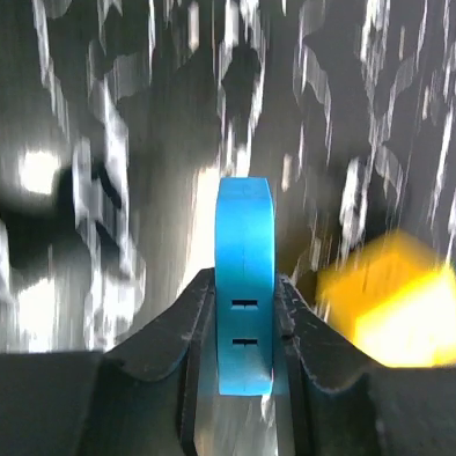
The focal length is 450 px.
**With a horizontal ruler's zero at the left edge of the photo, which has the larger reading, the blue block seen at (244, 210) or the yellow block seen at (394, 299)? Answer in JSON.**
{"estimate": "the yellow block"}

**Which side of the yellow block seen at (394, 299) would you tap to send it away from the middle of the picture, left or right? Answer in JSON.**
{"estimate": "left"}

